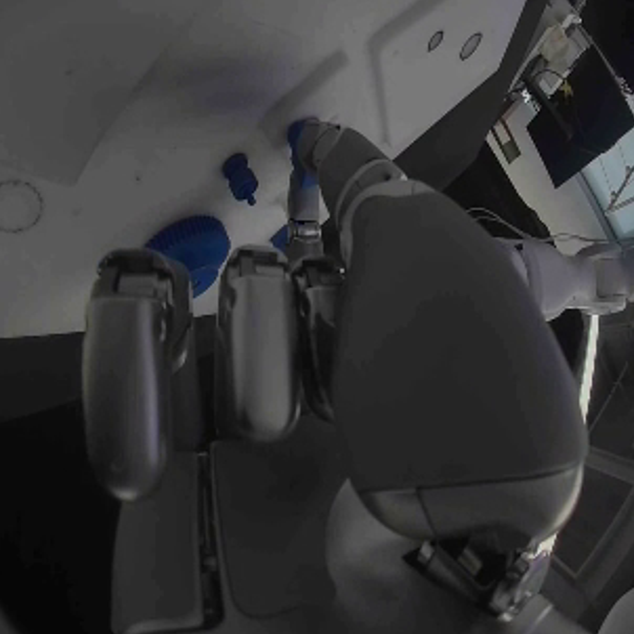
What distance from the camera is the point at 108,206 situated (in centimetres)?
10.0

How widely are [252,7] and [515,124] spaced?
147.82 inches

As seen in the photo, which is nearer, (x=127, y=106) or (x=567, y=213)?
(x=127, y=106)

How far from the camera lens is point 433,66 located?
0.460ft

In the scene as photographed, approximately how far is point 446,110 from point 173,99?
0.248m

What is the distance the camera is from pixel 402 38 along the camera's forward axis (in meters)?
0.106

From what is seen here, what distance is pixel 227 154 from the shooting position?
0.404 ft

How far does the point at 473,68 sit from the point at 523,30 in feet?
0.333

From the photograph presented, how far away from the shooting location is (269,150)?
139 millimetres

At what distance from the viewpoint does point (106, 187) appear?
92 millimetres

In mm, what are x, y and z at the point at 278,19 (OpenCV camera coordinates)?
(-17, -83, 76)

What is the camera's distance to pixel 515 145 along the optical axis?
2.419 m

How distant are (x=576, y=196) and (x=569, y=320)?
236.8 centimetres

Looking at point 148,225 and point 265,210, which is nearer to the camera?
point 148,225

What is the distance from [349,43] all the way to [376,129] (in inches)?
3.28

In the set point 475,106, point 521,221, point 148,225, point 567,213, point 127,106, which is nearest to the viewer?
point 127,106

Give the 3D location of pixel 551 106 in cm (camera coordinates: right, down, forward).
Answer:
(106.9, -72.7, 83.2)

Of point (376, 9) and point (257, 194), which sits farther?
point (257, 194)

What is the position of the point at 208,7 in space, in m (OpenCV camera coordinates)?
(-0.036, -0.070, 0.059)

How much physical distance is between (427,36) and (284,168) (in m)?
0.106

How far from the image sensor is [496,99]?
29.9 centimetres

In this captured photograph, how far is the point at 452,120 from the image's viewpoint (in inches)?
10.48

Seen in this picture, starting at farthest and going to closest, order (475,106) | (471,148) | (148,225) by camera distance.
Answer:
(471,148), (475,106), (148,225)
